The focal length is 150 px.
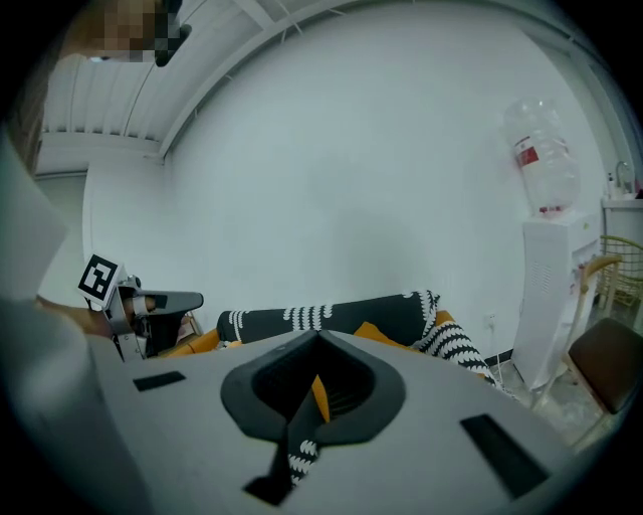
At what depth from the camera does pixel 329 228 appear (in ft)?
2.411

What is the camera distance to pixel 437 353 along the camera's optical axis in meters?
0.427

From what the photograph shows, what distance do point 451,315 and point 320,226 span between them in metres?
0.790

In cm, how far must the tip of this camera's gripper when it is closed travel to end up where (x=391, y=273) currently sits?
65.1

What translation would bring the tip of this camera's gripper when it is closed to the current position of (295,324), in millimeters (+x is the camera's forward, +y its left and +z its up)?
(708, 127, -340)

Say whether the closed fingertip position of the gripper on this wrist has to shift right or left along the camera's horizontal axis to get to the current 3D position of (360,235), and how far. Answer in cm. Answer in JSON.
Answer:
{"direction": "right", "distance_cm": 19.6}

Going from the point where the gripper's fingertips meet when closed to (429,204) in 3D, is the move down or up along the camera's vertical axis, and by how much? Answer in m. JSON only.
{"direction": "up", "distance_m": 0.271}

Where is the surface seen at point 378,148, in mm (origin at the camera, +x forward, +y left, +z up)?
(589, -270, 490)

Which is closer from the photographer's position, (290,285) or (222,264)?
(290,285)

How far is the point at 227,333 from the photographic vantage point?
108.8 cm

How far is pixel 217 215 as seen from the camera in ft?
3.370

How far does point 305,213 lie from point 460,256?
0.770m

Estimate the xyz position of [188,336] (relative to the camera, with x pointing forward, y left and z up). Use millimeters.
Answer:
(1242, 1438, -893)

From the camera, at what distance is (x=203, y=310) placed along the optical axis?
53.00 inches

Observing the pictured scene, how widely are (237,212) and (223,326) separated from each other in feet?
3.148

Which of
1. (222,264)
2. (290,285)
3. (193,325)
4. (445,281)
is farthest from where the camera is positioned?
(193,325)

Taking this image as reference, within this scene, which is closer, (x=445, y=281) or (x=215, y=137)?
(x=445, y=281)

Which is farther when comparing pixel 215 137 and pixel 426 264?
pixel 215 137

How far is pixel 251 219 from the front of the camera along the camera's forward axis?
0.902 m

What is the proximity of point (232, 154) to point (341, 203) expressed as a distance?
906mm

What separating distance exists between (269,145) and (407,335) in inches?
49.19

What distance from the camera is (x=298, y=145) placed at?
0.720m

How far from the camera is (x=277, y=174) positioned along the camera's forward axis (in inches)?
31.16

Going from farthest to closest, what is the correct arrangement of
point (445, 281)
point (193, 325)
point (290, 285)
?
point (193, 325), point (290, 285), point (445, 281)

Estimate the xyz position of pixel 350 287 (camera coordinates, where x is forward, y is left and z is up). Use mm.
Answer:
(740, -153, -159)

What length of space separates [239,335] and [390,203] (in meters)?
1.323

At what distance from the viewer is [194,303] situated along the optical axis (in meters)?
0.176
